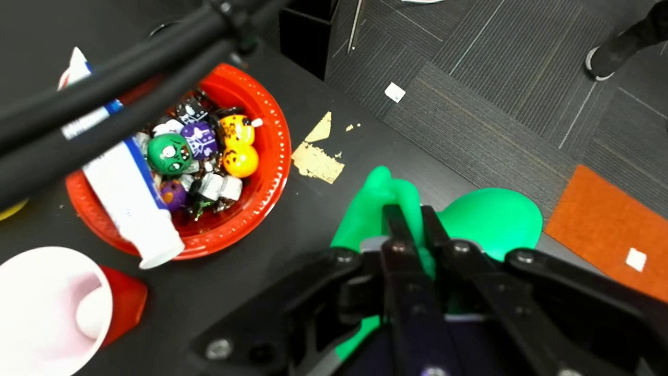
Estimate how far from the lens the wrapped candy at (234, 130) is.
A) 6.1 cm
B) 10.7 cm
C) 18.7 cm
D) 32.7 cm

D)

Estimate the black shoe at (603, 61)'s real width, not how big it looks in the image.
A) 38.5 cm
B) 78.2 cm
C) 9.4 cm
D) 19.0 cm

C)

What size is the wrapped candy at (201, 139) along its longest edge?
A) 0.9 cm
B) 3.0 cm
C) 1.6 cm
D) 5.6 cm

B)

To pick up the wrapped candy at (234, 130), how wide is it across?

3.0 cm

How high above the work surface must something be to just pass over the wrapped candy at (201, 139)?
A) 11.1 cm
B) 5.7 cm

B)

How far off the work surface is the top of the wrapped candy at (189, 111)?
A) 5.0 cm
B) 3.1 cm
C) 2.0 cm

A)

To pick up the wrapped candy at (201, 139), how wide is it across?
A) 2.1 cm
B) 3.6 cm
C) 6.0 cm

A)

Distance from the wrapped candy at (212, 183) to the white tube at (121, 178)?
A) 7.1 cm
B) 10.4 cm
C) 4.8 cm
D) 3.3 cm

A)

